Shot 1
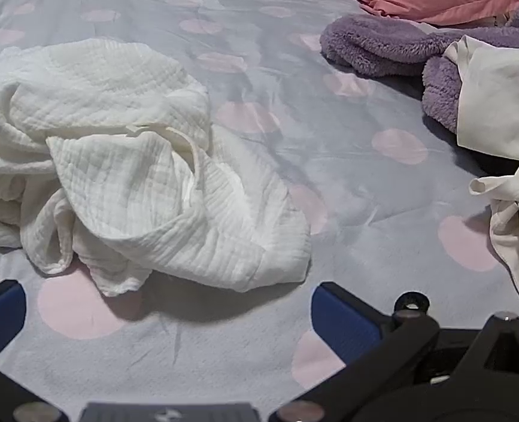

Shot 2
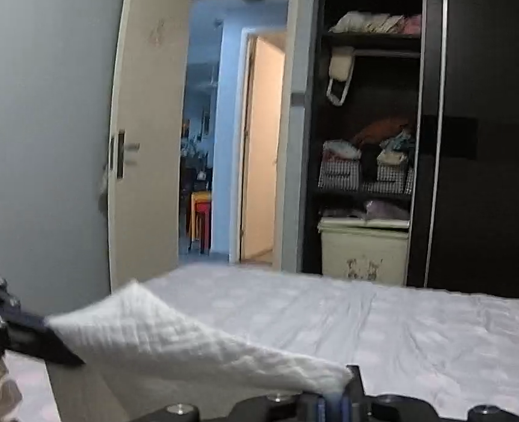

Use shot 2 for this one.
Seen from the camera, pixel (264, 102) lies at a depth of 413.4 cm.
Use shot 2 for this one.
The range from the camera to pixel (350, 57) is 276.9 cm.
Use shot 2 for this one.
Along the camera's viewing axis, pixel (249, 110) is 392.7 cm out.
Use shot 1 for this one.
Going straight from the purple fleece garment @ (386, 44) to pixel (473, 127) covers 19.4 cm.
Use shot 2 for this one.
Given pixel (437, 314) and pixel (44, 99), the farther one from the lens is pixel (44, 99).
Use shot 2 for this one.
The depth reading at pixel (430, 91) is 234.5 cm.
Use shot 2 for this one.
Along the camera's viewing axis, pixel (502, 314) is 129.8 cm out.
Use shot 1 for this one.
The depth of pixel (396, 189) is 41.6 cm.
